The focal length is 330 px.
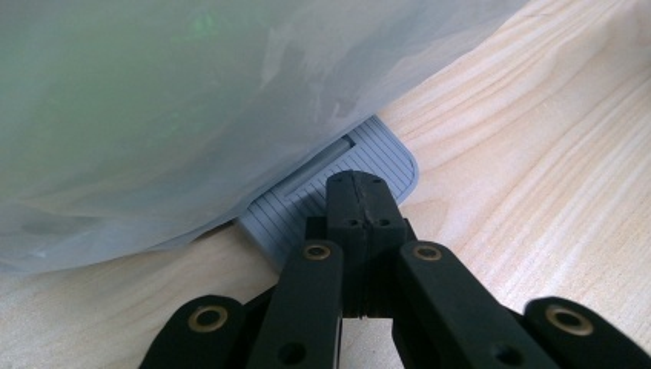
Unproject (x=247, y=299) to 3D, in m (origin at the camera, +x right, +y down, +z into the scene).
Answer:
(-0.025, 0.036, 0.106)

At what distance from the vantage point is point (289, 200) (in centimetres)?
10.7

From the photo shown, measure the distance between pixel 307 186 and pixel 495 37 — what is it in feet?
0.618

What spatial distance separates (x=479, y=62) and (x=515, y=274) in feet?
0.432

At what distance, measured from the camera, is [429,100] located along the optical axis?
6.81 inches

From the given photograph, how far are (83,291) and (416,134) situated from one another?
141 millimetres

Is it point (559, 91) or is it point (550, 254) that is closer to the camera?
point (550, 254)

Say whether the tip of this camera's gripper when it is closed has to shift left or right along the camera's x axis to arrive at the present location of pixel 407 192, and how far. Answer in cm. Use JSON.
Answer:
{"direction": "right", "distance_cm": 2.1}

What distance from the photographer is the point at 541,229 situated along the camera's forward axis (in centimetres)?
14.2

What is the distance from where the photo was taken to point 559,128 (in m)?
0.180

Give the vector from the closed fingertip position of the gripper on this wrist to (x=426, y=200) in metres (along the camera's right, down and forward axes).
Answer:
(0.032, -0.001, 0.025)

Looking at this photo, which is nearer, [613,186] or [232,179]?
[232,179]

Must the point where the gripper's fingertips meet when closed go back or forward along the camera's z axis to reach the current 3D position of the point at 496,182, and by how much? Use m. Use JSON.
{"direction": "forward", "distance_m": 0.038}

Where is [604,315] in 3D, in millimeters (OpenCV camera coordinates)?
(107, 50, 127)

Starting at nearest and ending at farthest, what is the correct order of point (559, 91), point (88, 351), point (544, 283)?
1. point (88, 351)
2. point (544, 283)
3. point (559, 91)

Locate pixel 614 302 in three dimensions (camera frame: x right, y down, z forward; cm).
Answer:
(11.3, 4.6, 13.0)

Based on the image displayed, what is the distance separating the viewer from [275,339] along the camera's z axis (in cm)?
4.8

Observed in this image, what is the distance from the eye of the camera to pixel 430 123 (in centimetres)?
16.4

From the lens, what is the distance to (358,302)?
79mm

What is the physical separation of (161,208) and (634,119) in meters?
0.258

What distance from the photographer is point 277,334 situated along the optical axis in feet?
0.159

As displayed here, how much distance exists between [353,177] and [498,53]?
169 mm

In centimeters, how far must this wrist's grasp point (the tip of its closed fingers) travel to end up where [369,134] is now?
3.3

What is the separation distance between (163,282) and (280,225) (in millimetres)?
41

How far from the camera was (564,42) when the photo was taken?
0.763 feet

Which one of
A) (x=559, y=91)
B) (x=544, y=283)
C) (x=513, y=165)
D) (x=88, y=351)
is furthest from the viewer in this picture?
(x=559, y=91)

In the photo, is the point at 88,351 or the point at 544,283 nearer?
the point at 88,351
